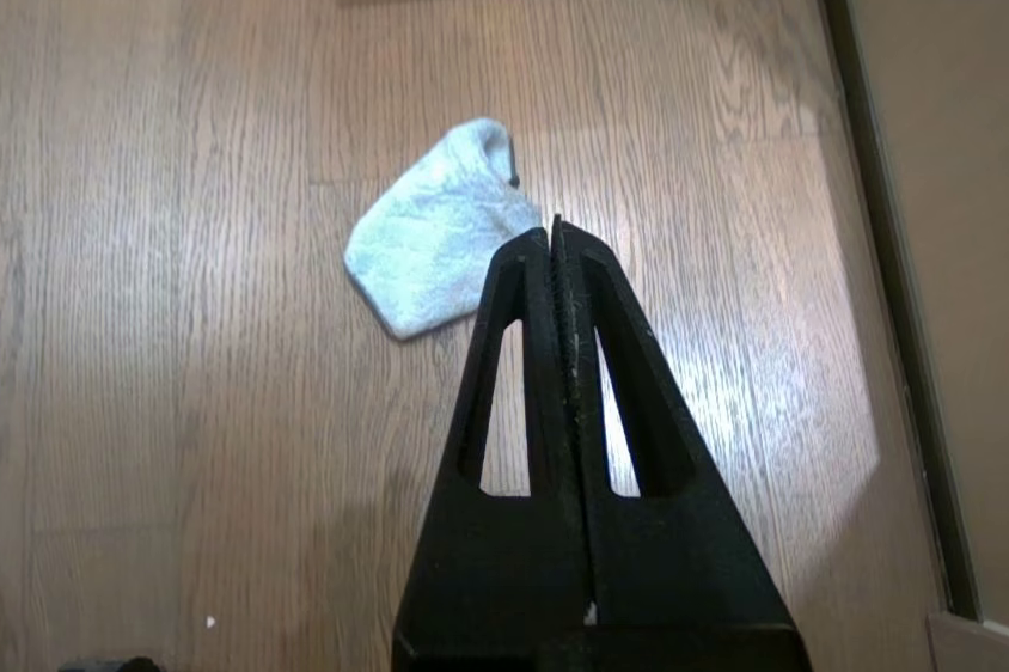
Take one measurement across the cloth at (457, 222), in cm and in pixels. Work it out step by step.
Real span ≈ 17.2 cm
Edge pixels: (373, 307), (514, 166)
Apparent span = √((514 - 373)² + (307 - 166)²) = 199 px
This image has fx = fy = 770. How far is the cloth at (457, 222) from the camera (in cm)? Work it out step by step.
Distance = focal length × real span / apparent span = 770 × 17.2 / 199 = 66.6 cm
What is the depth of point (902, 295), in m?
0.642
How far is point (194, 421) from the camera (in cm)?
66.7
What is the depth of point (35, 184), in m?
0.733
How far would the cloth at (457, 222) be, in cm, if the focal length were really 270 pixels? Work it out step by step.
Distance = focal length × real span / apparent span = 270 × 17.2 / 199 = 23.3 cm
